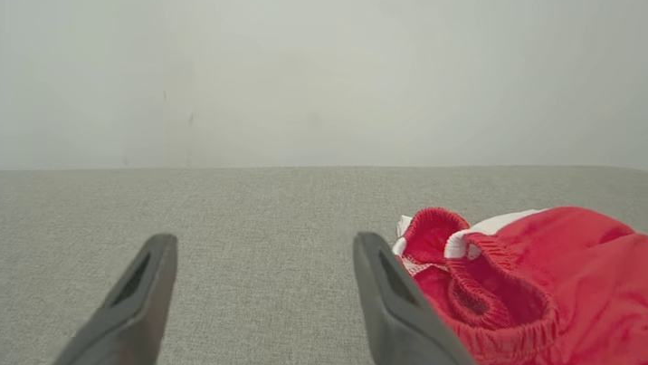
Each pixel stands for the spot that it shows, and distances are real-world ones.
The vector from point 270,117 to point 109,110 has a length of 9 inches.
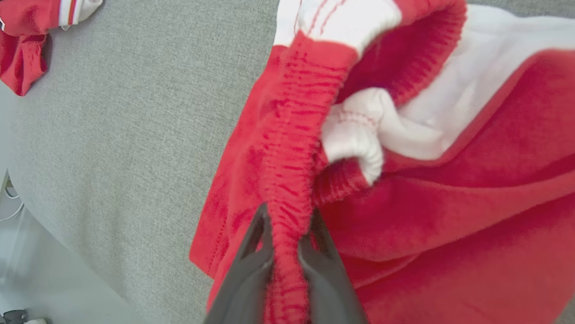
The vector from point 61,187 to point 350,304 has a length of 13 inches.
